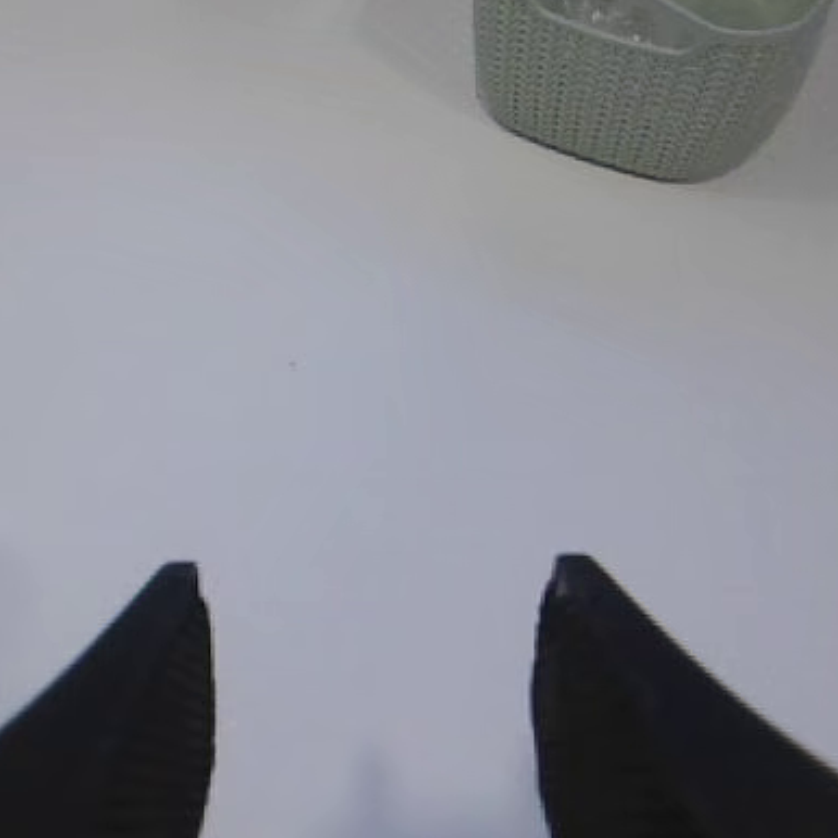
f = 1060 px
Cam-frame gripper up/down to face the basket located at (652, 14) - Up
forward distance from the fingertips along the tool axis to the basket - 339 mm
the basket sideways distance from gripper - Right: 118 mm
